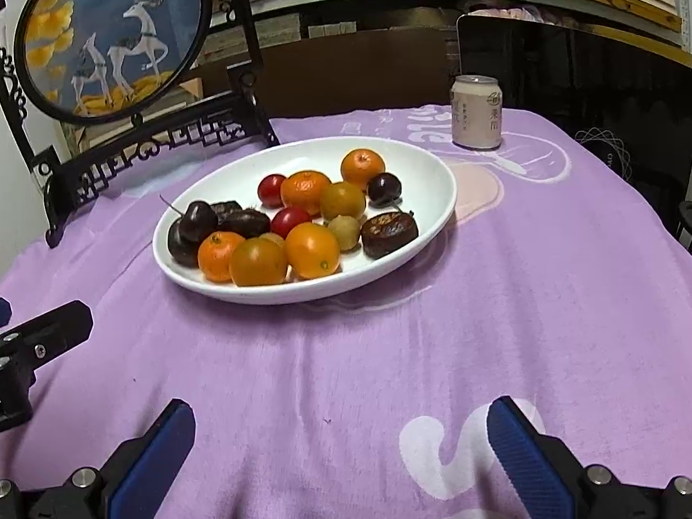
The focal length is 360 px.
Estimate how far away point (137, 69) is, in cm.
36.0
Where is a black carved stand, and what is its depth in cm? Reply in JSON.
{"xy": [225, 118], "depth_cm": 46.7}
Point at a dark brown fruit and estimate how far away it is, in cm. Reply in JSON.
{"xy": [384, 232], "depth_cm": 22.9}
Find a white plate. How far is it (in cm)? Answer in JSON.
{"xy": [429, 185], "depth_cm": 28.8}
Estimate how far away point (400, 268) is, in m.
0.24
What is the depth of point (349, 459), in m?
0.15
